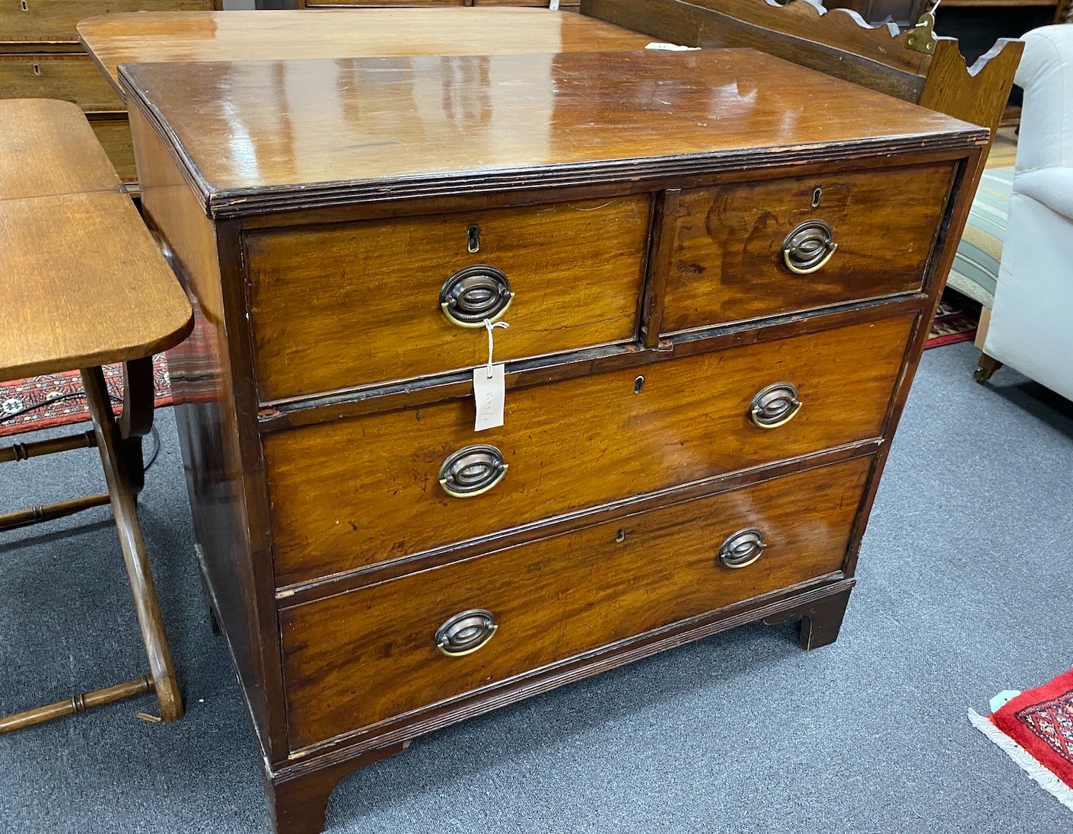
The camera sees the wooden drawer front at pixel [565, 444] at a depth of one hundred sixty-two centimetres.
The distance from the camera to the wooden leg of table at pixel [133, 545] exceeds that to the spot at [455, 329] by thirty-nine centimetres.
The spot at [1037, 715] sits one hundred ninety-five centimetres from the camera.
Comparing the bottom drawer at pixel [555, 599] with the spot at [248, 339], the object at greater depth is the bottom drawer at pixel [555, 599].
The spot at [434, 243] is at a depth of one hundred forty-two centimetres.
Taking depth into account, the wooden leg of table at pixel [133, 545] and the wooden drawer front at pixel [565, 444] are sixty-five centimetres apart.
